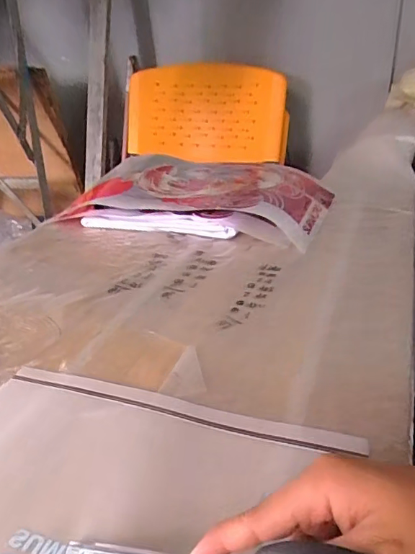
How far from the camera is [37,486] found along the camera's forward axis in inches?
12.58

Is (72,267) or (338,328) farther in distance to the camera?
(72,267)

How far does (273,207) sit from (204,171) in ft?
0.724

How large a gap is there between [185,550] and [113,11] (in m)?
1.513

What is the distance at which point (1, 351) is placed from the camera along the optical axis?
456 mm

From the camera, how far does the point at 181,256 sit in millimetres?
629

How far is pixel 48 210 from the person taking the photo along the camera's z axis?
5.032 ft

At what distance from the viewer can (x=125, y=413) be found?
0.376m

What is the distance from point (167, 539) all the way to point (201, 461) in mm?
60

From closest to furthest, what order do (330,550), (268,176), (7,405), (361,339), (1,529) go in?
(330,550) → (1,529) → (7,405) → (361,339) → (268,176)

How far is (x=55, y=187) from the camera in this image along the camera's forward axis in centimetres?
163.9

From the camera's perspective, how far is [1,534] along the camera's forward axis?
28.8 cm

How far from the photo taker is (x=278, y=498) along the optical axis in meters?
0.234

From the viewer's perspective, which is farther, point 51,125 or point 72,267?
point 51,125

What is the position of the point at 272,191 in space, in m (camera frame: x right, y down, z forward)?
(0.096, -0.126, 0.705)

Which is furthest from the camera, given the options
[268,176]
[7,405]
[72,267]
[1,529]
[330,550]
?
[268,176]

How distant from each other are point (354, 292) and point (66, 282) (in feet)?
1.102

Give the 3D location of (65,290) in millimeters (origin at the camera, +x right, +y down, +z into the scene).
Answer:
(-165, 16, 551)

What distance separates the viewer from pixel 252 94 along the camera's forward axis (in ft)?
4.394

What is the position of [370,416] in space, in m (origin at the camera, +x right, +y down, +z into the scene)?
(0.123, 0.106, 0.359)

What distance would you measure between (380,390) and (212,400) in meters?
0.136

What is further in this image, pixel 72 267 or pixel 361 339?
pixel 72 267

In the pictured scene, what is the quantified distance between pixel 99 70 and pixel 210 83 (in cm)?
31.6
